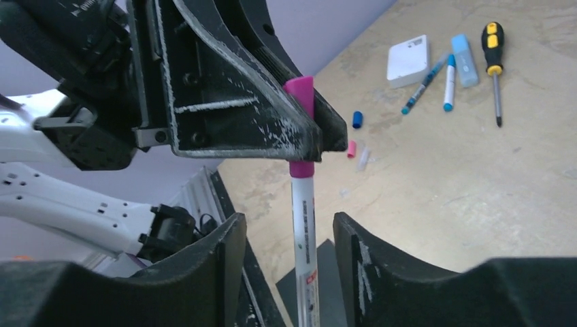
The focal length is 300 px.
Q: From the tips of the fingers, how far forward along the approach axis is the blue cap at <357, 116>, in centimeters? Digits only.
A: 35.2
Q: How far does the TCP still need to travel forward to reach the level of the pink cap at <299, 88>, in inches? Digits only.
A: 0.8
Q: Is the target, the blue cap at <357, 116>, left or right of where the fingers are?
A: right
